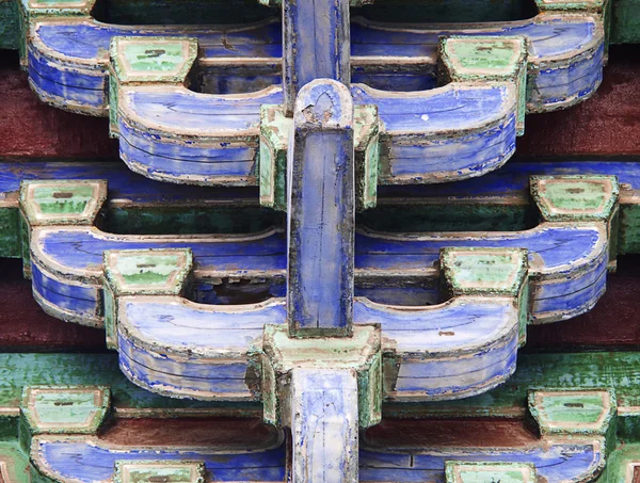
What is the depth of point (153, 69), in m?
6.941
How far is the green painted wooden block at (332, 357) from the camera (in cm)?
629.3
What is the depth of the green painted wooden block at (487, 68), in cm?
694.5
